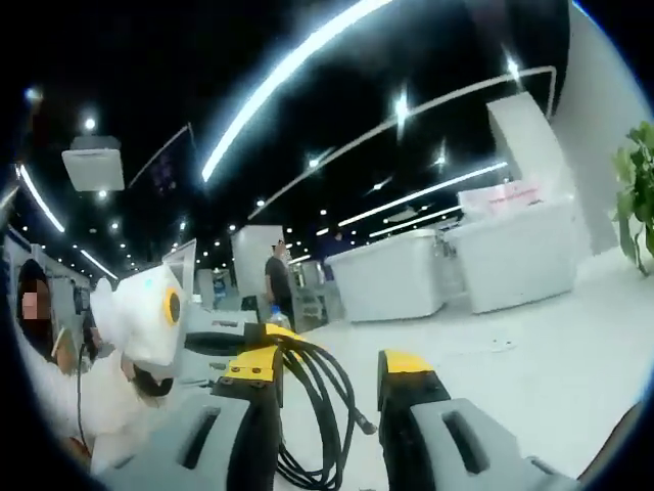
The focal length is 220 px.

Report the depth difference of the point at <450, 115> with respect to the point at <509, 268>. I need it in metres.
The offset in depth of the point at <450, 115> relative to the point at <509, 268> is 2.10 m.

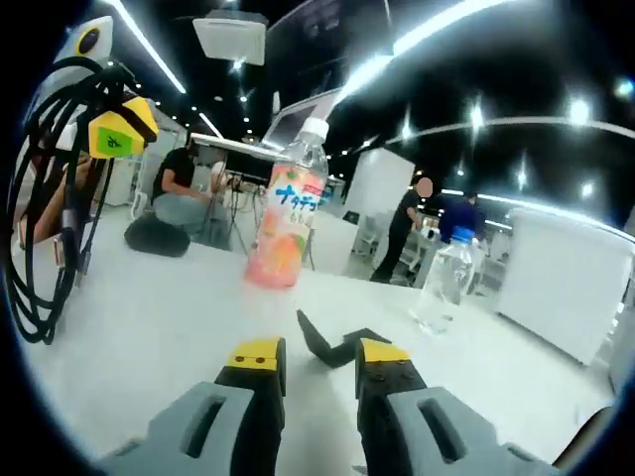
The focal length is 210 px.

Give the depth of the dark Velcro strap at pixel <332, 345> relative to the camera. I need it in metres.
The dark Velcro strap at pixel <332, 345> lies at roughly 0.16 m from the camera.

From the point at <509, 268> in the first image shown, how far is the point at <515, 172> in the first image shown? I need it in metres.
As the crow flies, the point at <509, 268> in the first image shown to the point at <515, 172> in the first image shown is 2.67 m.

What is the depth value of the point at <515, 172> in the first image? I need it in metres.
The distance from the camera to the point at <515, 172> in the first image is 1.98 m.

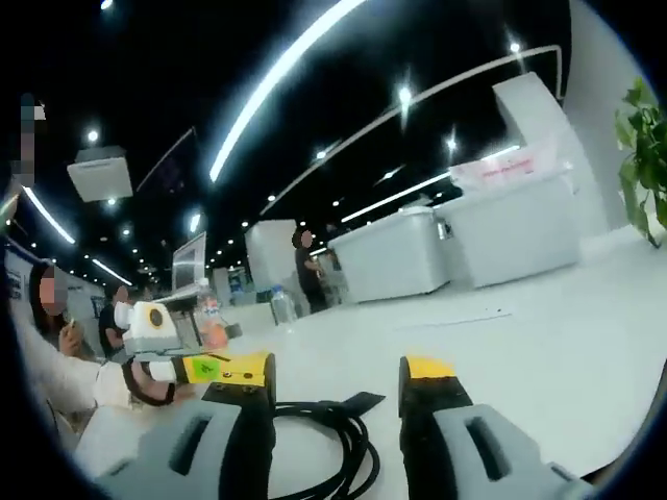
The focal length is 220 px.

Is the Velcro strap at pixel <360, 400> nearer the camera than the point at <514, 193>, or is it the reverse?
Of the Velcro strap at pixel <360, 400> and the point at <514, 193>, the camera is closer to the Velcro strap at pixel <360, 400>.

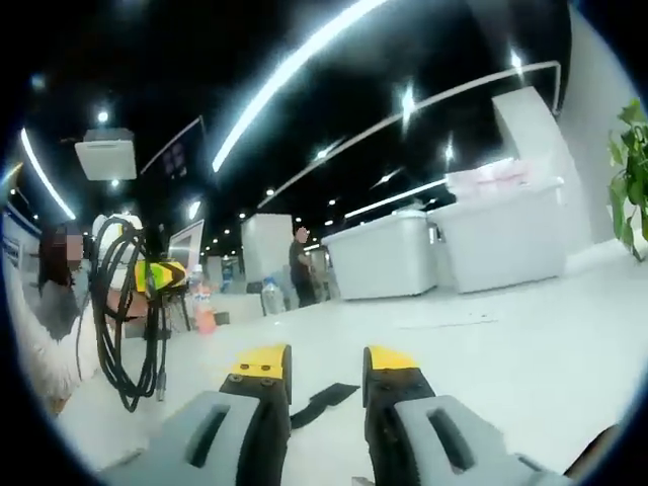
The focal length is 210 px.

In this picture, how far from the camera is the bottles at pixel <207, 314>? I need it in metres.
The estimated depth of the bottles at pixel <207, 314> from the camera is 0.52 m.

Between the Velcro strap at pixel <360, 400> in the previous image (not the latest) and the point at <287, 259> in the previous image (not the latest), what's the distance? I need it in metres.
In the real scene, the Velcro strap at pixel <360, 400> in the previous image (not the latest) and the point at <287, 259> in the previous image (not the latest) are separated by 5.07 m, point to point.

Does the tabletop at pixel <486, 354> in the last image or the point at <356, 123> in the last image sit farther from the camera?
When the tabletop at pixel <486, 354> in the last image and the point at <356, 123> in the last image are compared by camera distance, the farther is the point at <356, 123> in the last image.

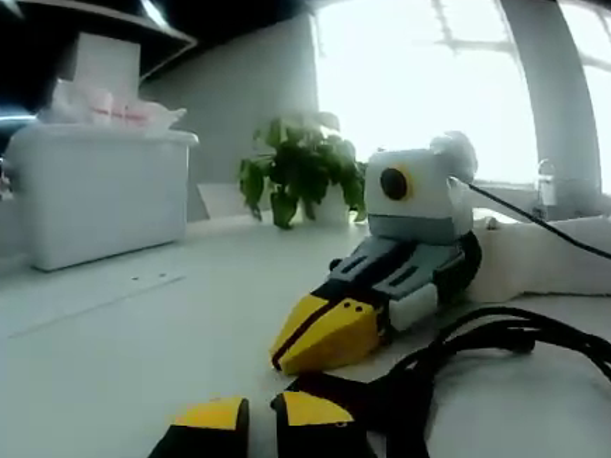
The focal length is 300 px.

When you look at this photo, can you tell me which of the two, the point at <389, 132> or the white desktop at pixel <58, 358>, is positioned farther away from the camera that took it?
In this photo, of the point at <389, 132> and the white desktop at pixel <58, 358>, the more distant one is the point at <389, 132>.

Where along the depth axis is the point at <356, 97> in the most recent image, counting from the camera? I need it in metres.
The distance between the lens and the point at <356, 97> in the most recent image is 2.25 m.

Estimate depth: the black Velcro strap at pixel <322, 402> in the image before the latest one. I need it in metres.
The distance from the camera to the black Velcro strap at pixel <322, 402> in the image before the latest one is 0.17 m.

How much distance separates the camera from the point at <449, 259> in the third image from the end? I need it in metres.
The point at <449, 259> in the third image from the end sits 0.78 m from the camera.

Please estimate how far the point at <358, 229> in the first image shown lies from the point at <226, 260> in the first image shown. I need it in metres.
A string stretched from the point at <358, 229> in the first image shown to the point at <226, 260> in the first image shown would measure 3.38 m.

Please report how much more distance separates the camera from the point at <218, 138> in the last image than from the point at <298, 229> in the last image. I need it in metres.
Seen from the camera, the point at <218, 138> in the last image lies further off than the point at <298, 229> in the last image by about 2.13 m.

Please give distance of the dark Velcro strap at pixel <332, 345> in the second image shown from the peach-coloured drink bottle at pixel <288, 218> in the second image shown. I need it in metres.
The dark Velcro strap at pixel <332, 345> in the second image shown and the peach-coloured drink bottle at pixel <288, 218> in the second image shown sit about 0.13 m from each other.

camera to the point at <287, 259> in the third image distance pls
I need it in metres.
The distance between the lens and the point at <287, 259> in the third image is 5.07 m.

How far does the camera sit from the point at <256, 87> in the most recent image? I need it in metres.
The z-distance from the camera to the point at <256, 87> in the most recent image is 2.62 m.

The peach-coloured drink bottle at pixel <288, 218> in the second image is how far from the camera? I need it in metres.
Seen from the camera, the peach-coloured drink bottle at pixel <288, 218> in the second image lies at a depth of 0.22 m.

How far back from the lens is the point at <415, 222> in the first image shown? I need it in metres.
Looking through the camera, the point at <415, 222> in the first image shown is about 4.83 m away.

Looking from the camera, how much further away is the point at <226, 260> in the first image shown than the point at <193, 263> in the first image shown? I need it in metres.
With the point at <193, 263> in the first image shown set to zero depth, the point at <226, 260> in the first image shown sits at 4.26 m.

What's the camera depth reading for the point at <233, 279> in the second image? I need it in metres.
The z-distance from the camera to the point at <233, 279> in the second image is 0.22 m.

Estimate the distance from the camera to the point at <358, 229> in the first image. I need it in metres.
Relative to the camera, the point at <358, 229> in the first image sits at a depth of 5.01 m.

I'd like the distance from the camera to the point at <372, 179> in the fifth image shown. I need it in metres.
The camera's distance to the point at <372, 179> in the fifth image shown comes out to 0.22 m.

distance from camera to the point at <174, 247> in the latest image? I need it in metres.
The camera is separated from the point at <174, 247> in the latest image by 0.55 m.

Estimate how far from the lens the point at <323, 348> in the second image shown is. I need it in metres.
From the look of it, the point at <323, 348> in the second image shown is 0.16 m from the camera.

